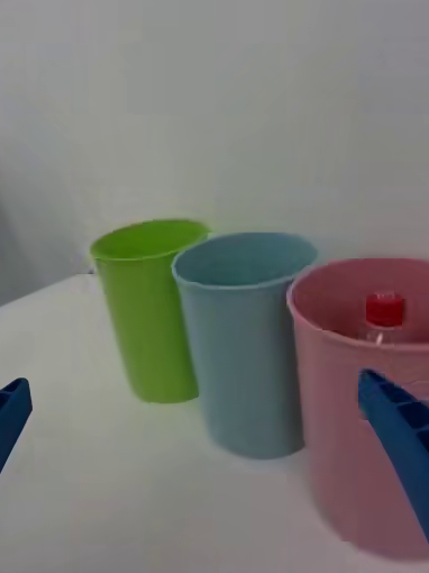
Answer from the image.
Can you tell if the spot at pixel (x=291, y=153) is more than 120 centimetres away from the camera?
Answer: No.
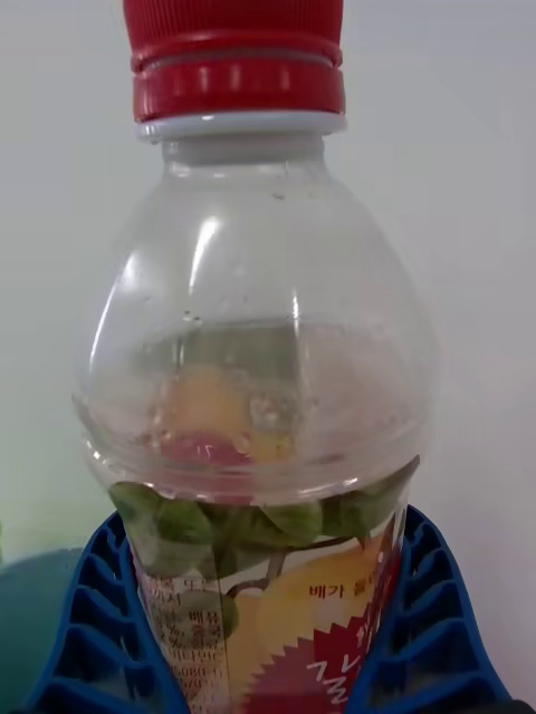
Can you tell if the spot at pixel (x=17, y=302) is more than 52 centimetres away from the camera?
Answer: No.
